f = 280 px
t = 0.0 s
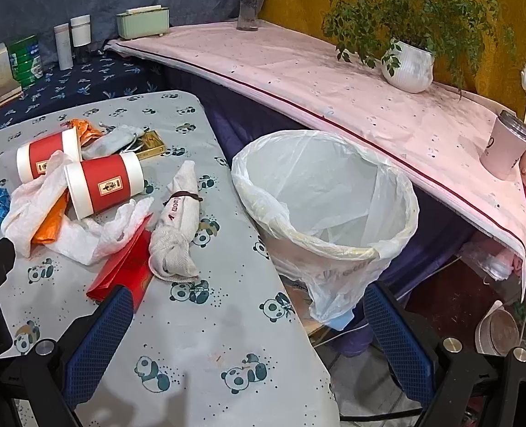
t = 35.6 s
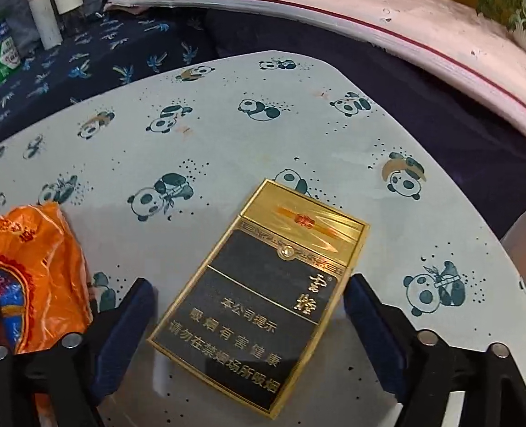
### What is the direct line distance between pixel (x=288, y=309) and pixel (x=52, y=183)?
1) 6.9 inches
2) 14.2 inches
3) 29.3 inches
1) 6.9 inches

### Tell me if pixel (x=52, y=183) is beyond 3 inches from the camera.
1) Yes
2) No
1) Yes

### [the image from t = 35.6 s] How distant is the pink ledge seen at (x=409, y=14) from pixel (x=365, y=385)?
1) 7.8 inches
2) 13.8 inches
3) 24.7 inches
2) 13.8 inches

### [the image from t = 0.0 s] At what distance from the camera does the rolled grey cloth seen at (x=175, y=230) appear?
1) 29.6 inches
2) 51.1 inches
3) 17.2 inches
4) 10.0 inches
4) 10.0 inches

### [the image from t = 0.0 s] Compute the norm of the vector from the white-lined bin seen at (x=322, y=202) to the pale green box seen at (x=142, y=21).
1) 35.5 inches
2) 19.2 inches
1) 35.5 inches

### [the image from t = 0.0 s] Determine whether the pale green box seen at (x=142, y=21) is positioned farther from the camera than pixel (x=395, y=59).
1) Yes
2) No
1) Yes

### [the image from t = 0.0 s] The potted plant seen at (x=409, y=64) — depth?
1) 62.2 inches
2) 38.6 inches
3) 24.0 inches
3) 24.0 inches

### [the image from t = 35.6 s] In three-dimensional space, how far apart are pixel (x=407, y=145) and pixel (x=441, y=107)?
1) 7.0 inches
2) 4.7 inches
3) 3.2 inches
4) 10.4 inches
4) 10.4 inches

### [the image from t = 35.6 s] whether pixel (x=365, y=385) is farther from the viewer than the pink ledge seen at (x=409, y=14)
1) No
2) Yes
1) No

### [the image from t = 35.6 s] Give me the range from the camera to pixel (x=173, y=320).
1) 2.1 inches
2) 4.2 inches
2) 4.2 inches

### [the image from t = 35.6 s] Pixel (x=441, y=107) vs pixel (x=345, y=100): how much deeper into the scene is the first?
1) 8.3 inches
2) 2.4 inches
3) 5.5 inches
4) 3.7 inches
3) 5.5 inches

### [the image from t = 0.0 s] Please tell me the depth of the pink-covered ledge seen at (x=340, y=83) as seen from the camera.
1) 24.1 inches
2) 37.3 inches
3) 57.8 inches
1) 24.1 inches

